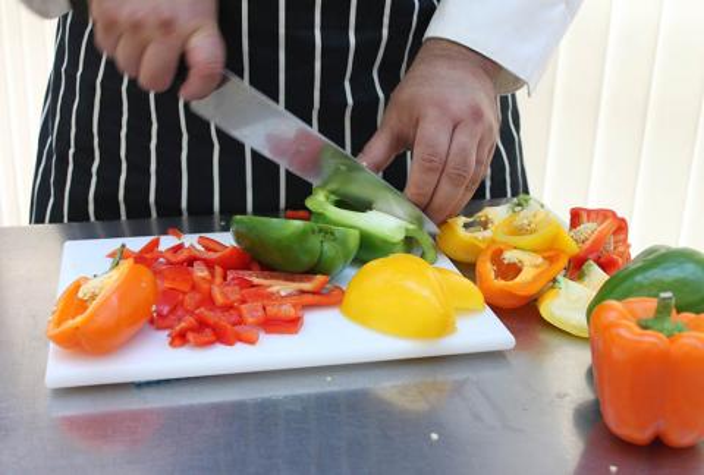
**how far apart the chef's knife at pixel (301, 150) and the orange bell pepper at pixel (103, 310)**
25.9 cm.

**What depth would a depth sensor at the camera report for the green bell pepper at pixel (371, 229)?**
116.1 cm.

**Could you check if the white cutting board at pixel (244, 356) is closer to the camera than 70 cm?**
No.

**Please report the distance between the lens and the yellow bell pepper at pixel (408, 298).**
103.8 cm.

